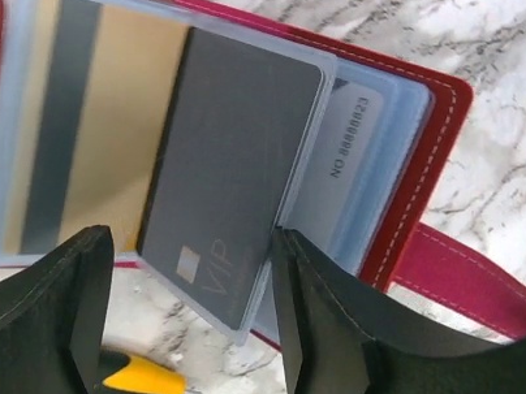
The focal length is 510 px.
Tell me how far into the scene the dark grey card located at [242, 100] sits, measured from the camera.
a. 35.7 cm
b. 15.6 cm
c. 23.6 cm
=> b
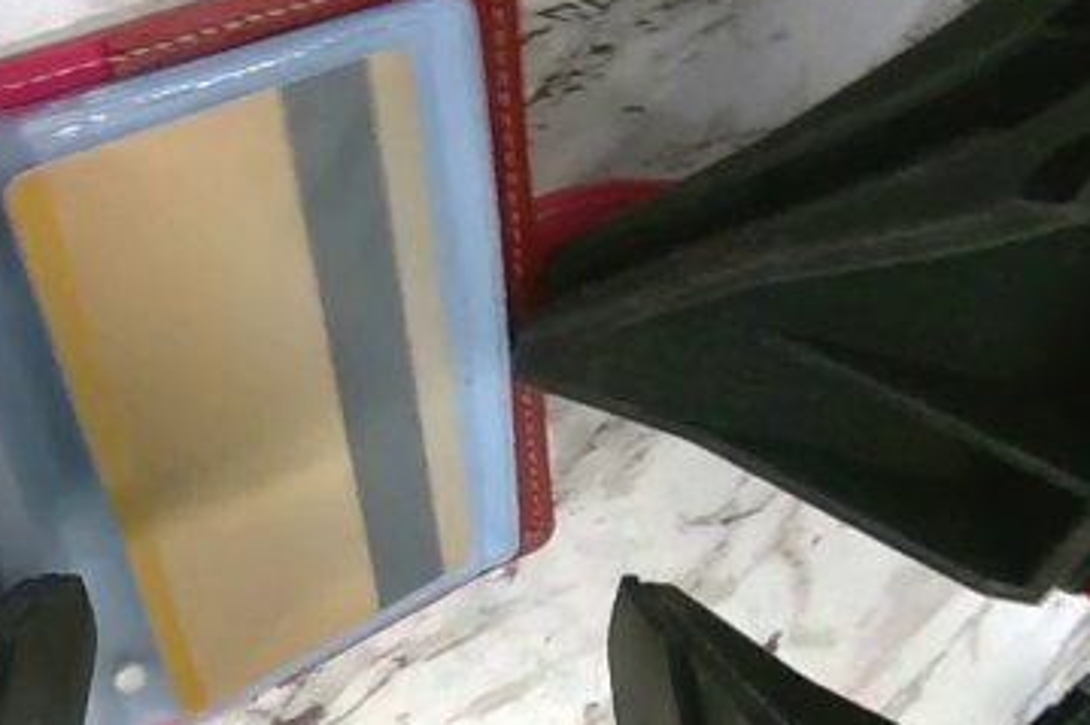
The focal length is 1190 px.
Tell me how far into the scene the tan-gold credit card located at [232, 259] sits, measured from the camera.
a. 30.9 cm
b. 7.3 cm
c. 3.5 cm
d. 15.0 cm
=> d
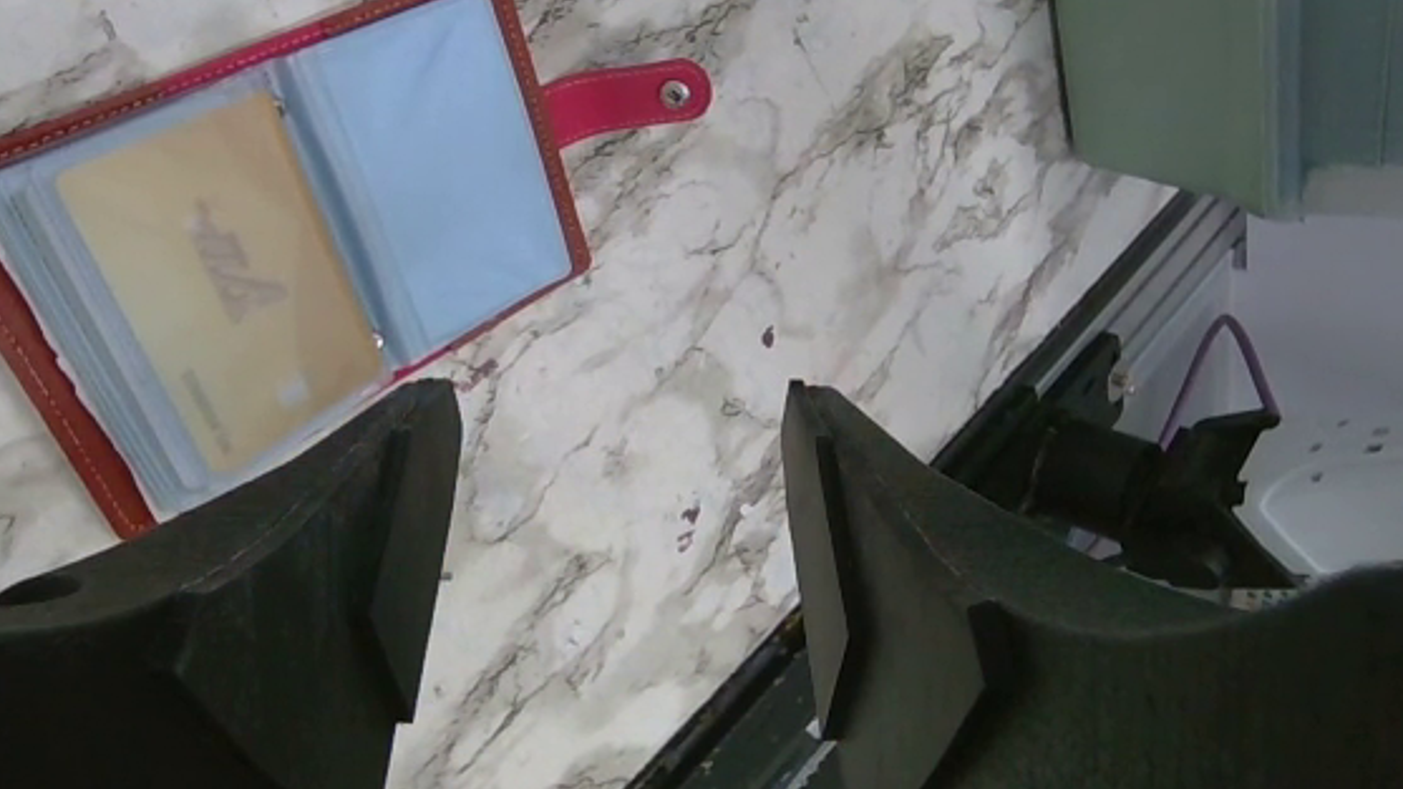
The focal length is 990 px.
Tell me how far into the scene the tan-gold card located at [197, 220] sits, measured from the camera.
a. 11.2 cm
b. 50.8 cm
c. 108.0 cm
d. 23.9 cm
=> d
